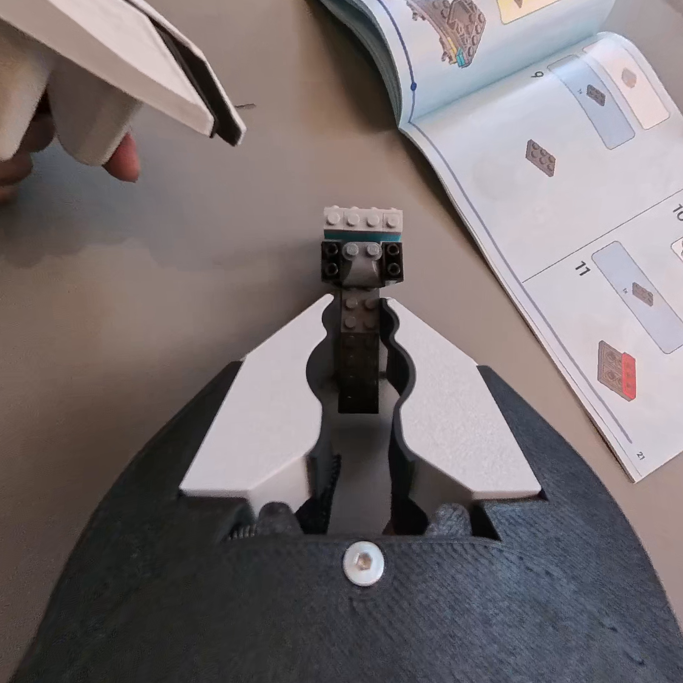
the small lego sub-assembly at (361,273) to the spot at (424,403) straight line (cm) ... 7
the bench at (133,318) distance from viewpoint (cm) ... 16
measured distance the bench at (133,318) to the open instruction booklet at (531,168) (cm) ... 20
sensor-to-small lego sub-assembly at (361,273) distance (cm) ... 13
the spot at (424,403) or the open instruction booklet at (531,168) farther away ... open instruction booklet at (531,168)
